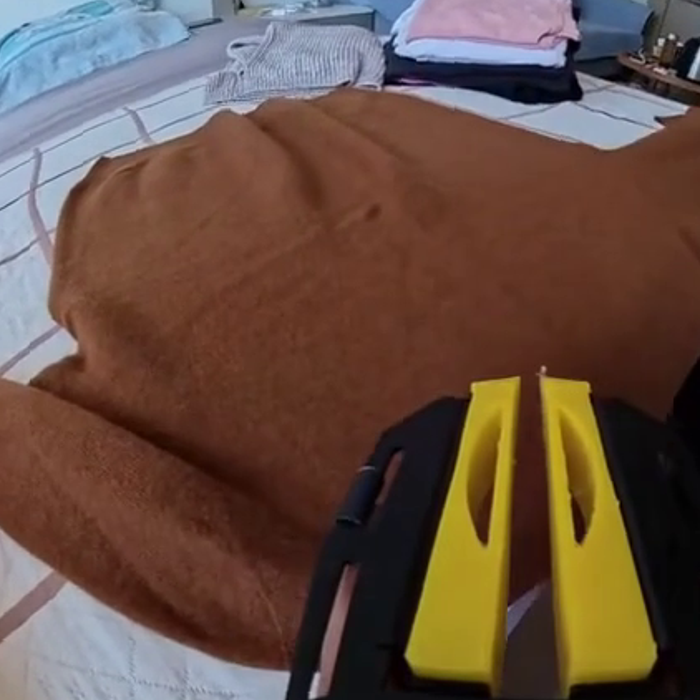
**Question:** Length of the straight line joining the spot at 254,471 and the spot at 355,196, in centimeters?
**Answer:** About 29.1 cm.

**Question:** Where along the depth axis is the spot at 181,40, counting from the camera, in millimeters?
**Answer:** About 1571 mm.

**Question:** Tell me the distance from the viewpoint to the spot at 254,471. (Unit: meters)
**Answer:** About 0.244 m.

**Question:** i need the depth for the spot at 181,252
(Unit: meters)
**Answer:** About 0.403 m.

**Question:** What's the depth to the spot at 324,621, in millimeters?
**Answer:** About 69 mm.

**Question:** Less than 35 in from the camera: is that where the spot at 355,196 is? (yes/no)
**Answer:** Yes.

